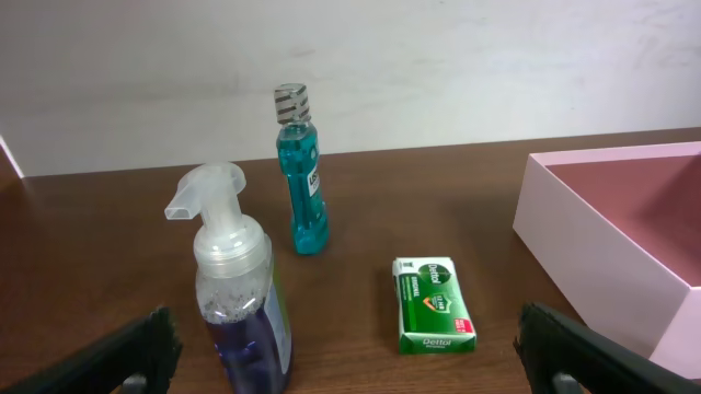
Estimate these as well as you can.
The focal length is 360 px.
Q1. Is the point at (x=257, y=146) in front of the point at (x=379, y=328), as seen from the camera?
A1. No

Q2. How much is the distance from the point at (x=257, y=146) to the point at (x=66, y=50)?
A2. 312 mm

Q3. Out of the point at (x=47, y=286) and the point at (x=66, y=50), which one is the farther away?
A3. The point at (x=66, y=50)

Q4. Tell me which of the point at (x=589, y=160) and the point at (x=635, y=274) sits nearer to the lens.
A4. The point at (x=635, y=274)

